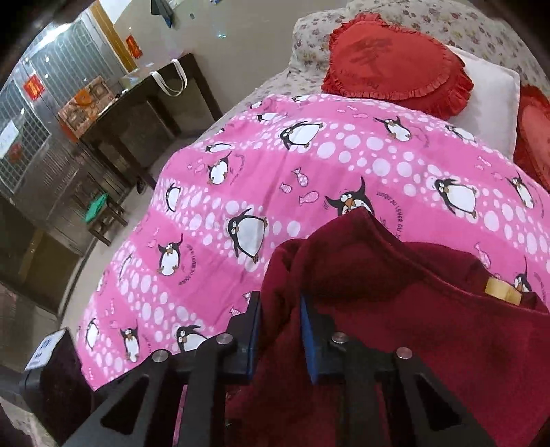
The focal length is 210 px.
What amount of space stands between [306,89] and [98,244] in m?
1.968

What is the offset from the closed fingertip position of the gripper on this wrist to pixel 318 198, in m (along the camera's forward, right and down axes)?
(0.063, 0.038, -0.079)

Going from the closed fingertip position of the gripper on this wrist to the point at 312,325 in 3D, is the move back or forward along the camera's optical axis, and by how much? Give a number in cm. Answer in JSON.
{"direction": "back", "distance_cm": 4.5}

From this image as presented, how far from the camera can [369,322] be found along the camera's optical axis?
0.123 metres

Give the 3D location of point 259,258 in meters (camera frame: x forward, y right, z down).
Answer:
(0.208, -0.017, 0.014)

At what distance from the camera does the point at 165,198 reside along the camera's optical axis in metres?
0.336

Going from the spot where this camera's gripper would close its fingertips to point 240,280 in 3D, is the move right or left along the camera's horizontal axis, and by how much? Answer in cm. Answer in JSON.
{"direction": "left", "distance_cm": 3.8}

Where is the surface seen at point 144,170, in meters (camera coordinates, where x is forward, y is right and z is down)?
(1.118, -0.856, -0.475)

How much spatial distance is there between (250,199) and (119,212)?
5.644 feet

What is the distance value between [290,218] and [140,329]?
23.8 centimetres

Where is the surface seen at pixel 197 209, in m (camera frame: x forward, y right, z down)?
(0.261, -0.103, -0.045)

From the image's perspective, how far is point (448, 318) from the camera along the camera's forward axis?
0.104 metres

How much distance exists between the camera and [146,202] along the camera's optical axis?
1.395 meters

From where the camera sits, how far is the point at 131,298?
0.780ft

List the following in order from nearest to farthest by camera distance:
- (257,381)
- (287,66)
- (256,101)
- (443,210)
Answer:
(257,381)
(443,210)
(256,101)
(287,66)

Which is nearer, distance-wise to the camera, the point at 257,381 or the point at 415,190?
the point at 257,381

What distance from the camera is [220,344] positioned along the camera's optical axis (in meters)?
0.072

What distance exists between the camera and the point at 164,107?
5.231 feet

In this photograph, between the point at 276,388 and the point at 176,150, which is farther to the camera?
the point at 176,150

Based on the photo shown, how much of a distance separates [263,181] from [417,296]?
0.600ft

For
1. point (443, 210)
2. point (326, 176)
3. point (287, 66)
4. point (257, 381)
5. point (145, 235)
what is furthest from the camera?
point (287, 66)

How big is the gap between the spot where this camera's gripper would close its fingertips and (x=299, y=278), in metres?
0.022

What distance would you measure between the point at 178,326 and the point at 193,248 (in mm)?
96

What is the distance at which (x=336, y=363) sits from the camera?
0.217ft

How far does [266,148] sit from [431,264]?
8.51 inches

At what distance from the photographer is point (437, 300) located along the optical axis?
0.111 m

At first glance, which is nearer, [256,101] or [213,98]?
[256,101]
